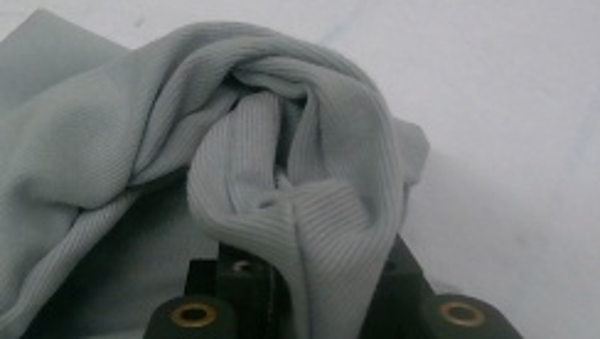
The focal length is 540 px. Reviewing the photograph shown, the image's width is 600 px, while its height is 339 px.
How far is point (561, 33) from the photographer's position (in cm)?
14.8

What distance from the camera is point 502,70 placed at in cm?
14.6

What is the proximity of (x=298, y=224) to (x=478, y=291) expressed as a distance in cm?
5.5

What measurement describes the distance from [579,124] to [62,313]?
0.127 metres

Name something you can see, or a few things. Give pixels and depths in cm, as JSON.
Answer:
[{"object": "fabric", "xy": [266, 165], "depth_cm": 8.9}]

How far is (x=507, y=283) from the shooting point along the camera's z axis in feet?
0.378

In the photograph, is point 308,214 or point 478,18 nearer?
point 308,214

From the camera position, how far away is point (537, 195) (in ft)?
0.409

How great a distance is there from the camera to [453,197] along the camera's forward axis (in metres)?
0.129

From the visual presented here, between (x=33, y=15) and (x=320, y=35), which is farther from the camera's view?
(x=33, y=15)

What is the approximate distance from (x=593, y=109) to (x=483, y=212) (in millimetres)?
37

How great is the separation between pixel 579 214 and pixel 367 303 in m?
0.066

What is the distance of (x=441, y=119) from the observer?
5.58 inches

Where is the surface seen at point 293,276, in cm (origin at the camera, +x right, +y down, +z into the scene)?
(-0.1, 1.6, 7.8)

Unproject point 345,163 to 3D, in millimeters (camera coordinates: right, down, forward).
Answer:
(7, -1, 90)

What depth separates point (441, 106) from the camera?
0.471ft

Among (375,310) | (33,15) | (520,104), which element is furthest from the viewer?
(33,15)

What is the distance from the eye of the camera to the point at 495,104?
0.140 m
